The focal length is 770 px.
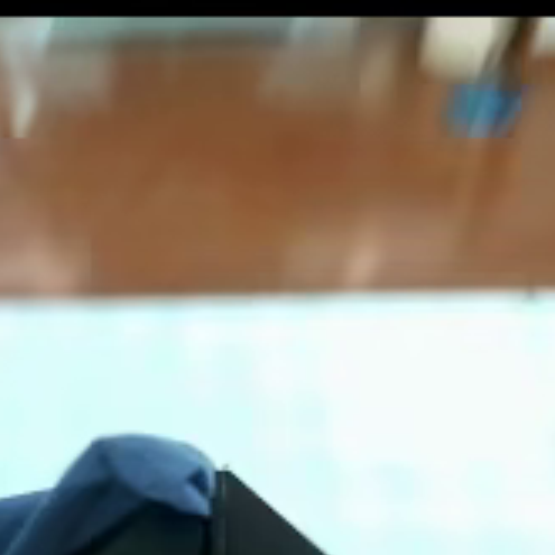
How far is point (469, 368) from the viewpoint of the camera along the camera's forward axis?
0.811 m

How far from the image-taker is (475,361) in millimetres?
818

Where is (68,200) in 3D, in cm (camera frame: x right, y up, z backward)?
(-27.3, 10.2, -100.2)

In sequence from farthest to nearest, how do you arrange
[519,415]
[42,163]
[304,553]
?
[42,163], [519,415], [304,553]

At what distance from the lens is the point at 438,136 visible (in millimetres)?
1086

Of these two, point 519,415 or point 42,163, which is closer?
point 519,415

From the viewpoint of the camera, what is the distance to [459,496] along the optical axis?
70.8 cm

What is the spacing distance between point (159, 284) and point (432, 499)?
39.1 cm

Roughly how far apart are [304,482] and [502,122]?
621mm

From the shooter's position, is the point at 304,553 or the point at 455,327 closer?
the point at 304,553

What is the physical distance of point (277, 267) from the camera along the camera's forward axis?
917 millimetres

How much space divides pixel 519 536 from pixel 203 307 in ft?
1.315

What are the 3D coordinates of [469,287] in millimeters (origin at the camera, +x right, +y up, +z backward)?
(214, -12, -892)

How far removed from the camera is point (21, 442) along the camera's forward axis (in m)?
0.741

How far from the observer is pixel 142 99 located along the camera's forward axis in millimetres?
1124

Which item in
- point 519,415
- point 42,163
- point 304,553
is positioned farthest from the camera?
point 42,163

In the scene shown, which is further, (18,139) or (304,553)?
(18,139)

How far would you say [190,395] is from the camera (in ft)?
2.579

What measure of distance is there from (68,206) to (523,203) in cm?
56.8

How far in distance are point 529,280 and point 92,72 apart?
0.669 m

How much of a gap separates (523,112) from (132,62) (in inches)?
21.59

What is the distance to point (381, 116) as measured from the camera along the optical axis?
111.1 centimetres

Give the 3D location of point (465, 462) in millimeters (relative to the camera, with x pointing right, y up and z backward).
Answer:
(176, -174, -733)
